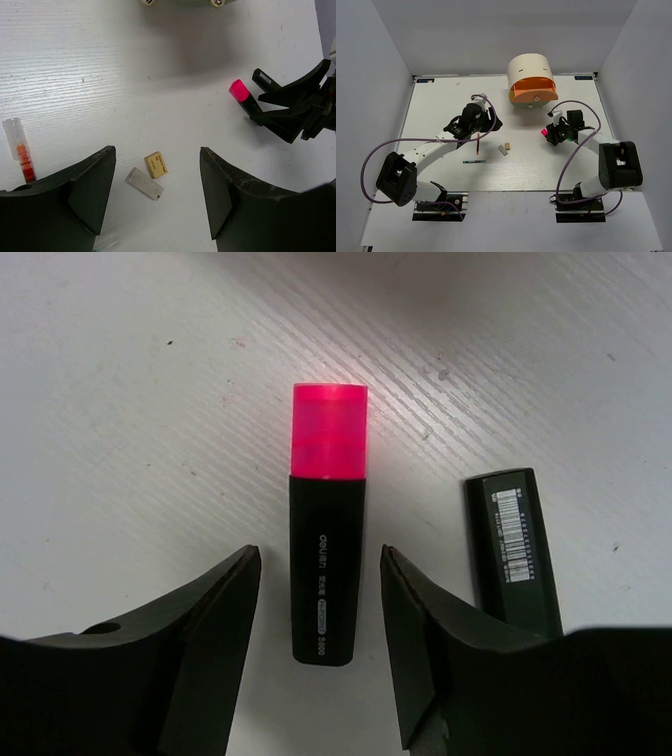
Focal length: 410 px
the pink highlighter located at (329, 537) observed depth: 14 cm.
the spot at pixel (654, 364) distance from viewpoint: 14 cm.
camera range to the spot at pixel (313, 641): 15 cm.
depth of the spot at pixel (40, 559): 17 cm.
